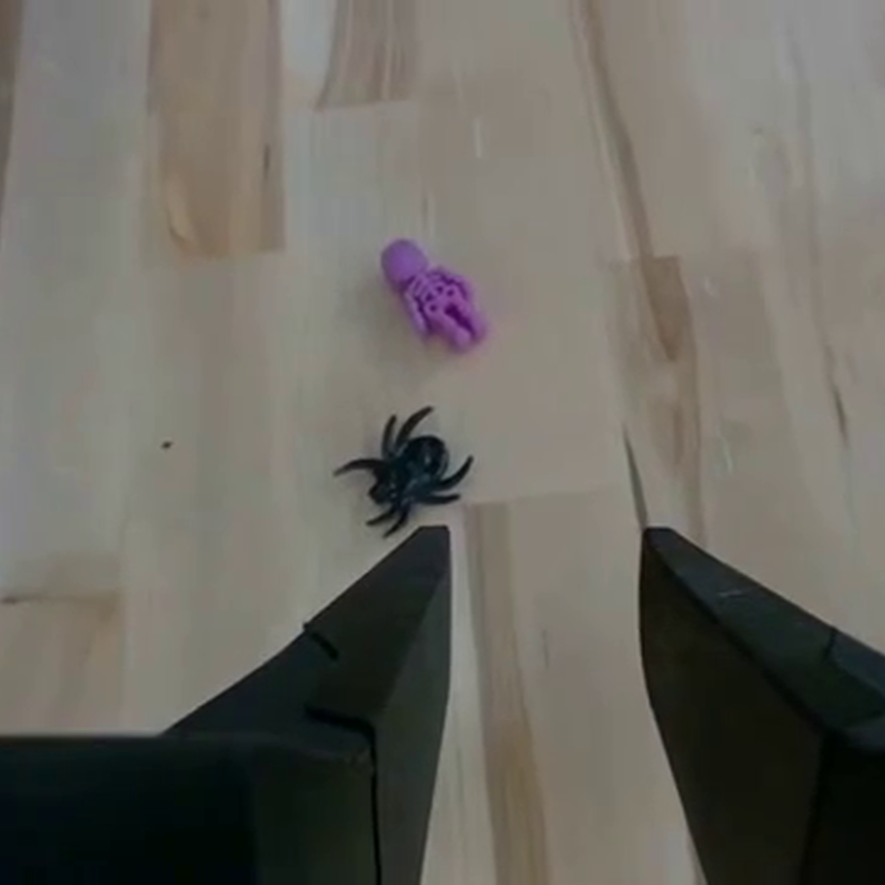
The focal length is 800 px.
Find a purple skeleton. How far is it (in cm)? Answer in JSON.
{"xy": [436, 293], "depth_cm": 21.1}
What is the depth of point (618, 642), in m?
0.191
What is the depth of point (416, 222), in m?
0.230
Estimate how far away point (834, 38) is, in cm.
24.1
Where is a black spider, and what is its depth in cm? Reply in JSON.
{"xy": [399, 473], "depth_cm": 20.5}
